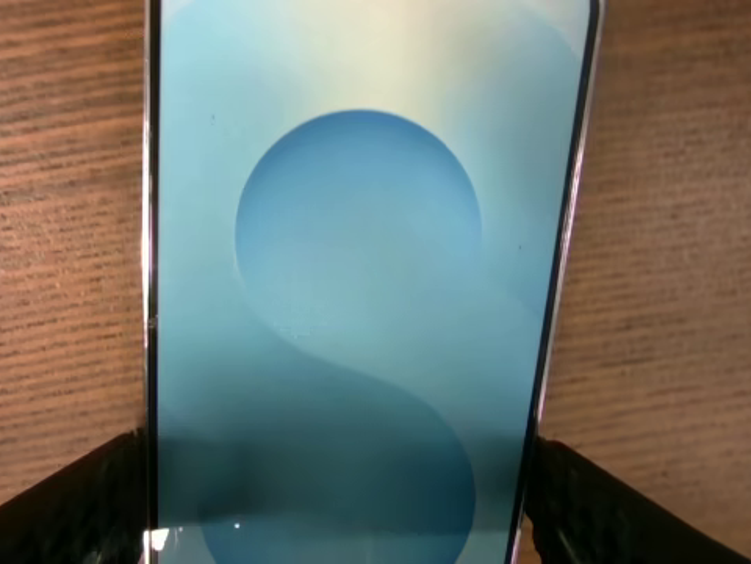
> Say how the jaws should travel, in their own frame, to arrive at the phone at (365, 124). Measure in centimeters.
right by 0.4, up by 6.0, forward by 1.1
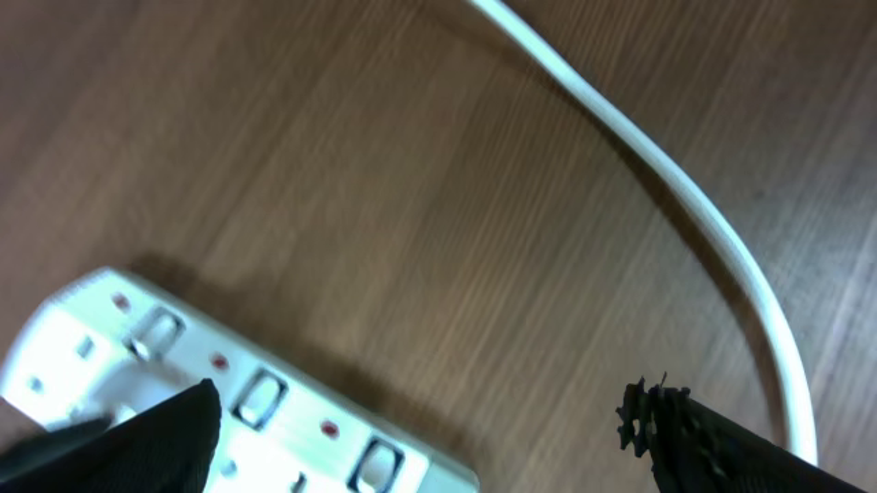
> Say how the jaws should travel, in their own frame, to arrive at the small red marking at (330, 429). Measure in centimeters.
left by 4.1, down by 6.6, forward by 5.5
